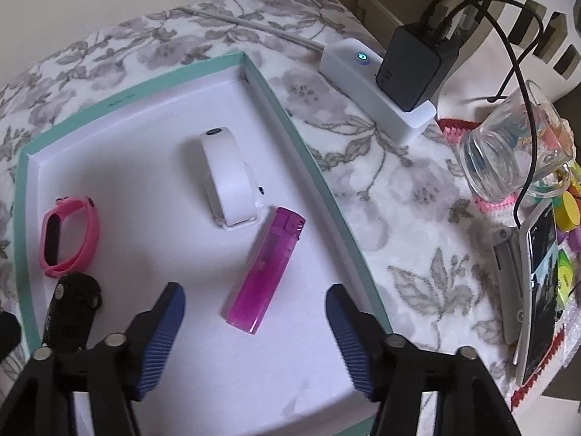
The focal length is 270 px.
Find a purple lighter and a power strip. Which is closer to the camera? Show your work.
Purple lighter: pixel (266, 269), depth ≈ 15.8 cm
Power strip: pixel (375, 92), depth ≈ 18.9 cm
Compare the depths: 15.8 < 18.9
Closer: purple lighter
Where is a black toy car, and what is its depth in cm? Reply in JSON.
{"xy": [71, 313], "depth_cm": 13.6}
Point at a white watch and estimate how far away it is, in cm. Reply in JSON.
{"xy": [231, 179], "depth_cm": 14.0}
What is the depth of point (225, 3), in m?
0.285
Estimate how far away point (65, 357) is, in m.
0.063
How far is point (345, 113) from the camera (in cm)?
21.2
